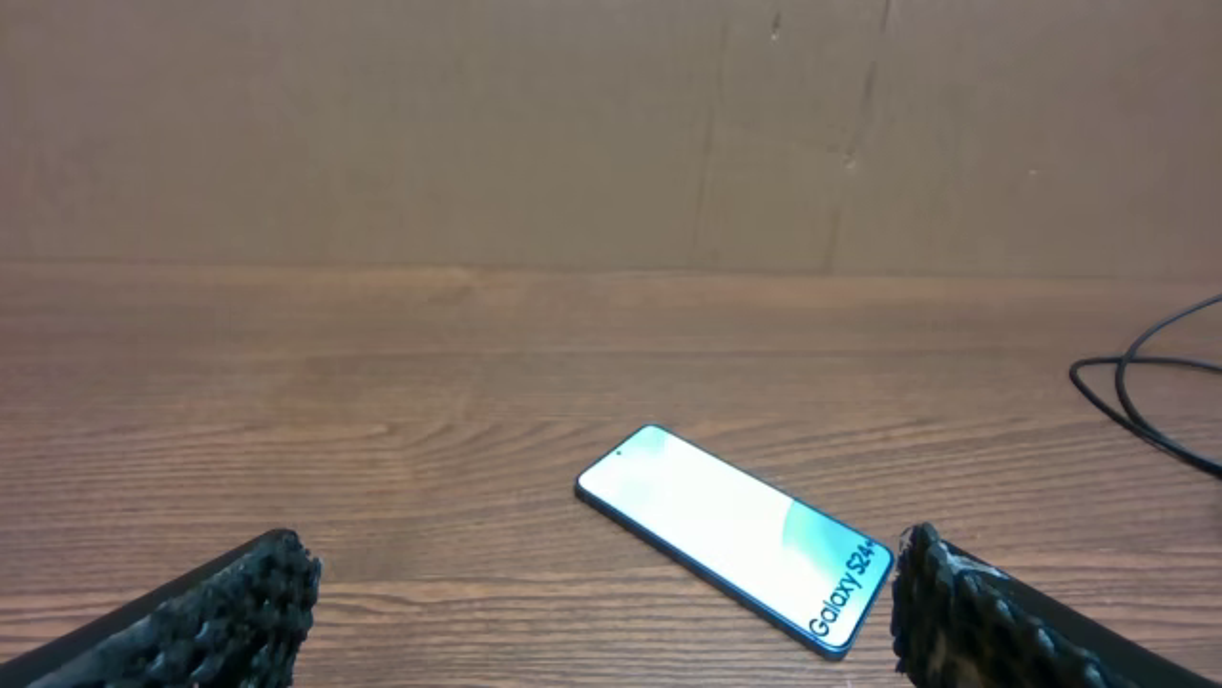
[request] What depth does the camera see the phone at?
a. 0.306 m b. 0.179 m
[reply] a. 0.306 m
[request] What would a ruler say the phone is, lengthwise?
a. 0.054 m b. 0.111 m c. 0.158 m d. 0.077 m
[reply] c. 0.158 m
